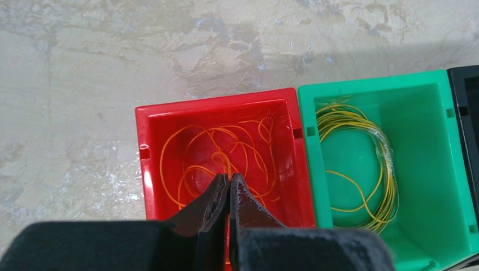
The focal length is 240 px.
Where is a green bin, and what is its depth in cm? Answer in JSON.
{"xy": [430, 236], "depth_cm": 21.4}
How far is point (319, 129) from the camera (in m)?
0.246
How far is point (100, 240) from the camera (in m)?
0.031
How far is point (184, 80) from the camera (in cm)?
25.7
